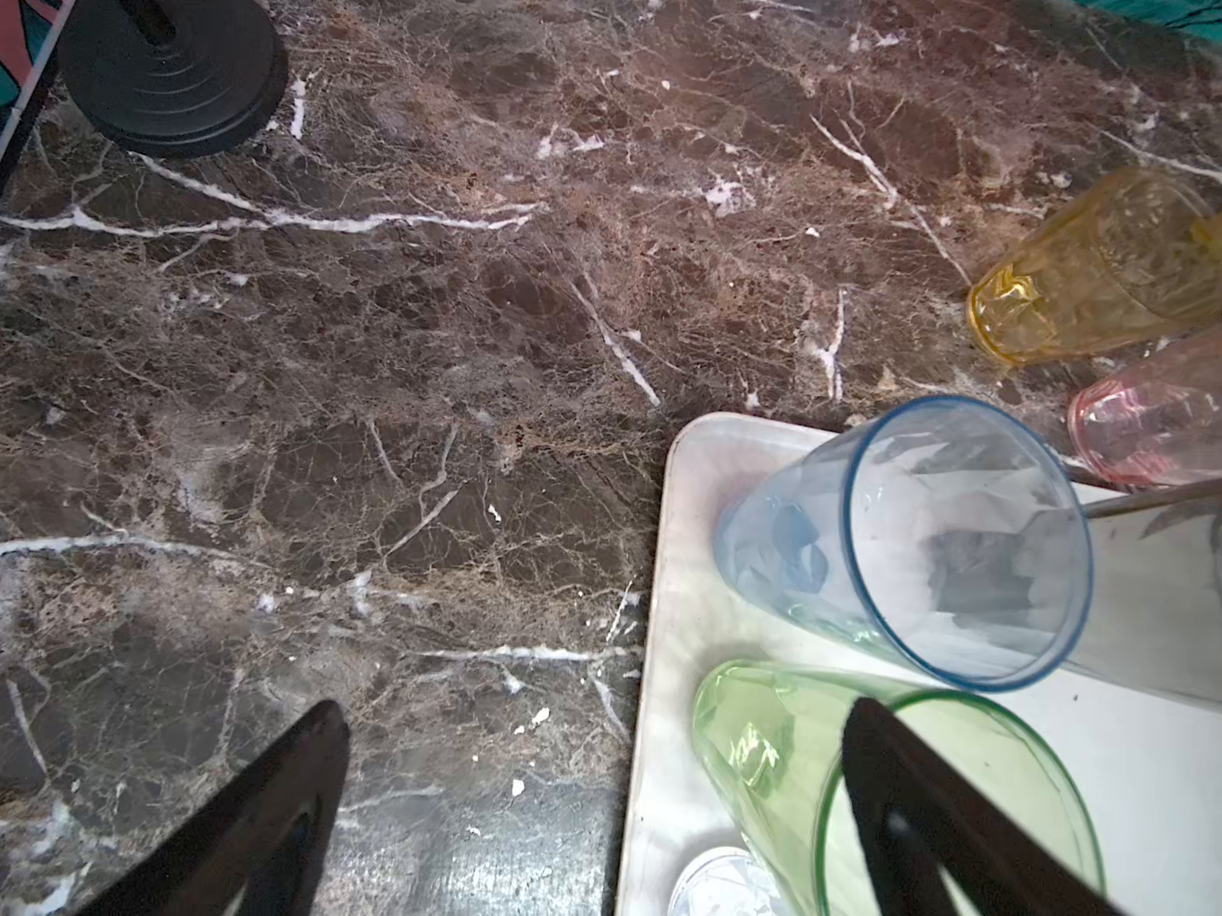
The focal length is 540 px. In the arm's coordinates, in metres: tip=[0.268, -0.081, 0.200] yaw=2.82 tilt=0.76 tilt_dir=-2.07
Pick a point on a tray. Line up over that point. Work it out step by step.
Tray: at (668, 621)
Going straight down, the gripper lands at: (532, 636)
Gap right in the picture ≈ 0.070 m
Gap up in the picture ≈ 0.006 m
Picture right, in the arm's axes = (cos(yaw), sin(yaw)) = (cos(2.82), sin(2.82)) = (-0.949, 0.316)
Picture up, in the arm's axes = (-sin(yaw), cos(yaw)) = (-0.316, -0.949)
Move = gap right × picture right + gap up × picture up = 0.070 × (-0.949, 0.316) + 0.006 × (-0.316, -0.949) = (-0.068, 0.016) m
Goal = tip + move = (0.268, -0.081) + (-0.068, 0.016) = (0.200, -0.065) m
Distance to move = √((-0.068)² + 0.016²) = 0.070 m
Lined up to begin with (within 0.02 m)? 0.070 ≥ 0.02, so no
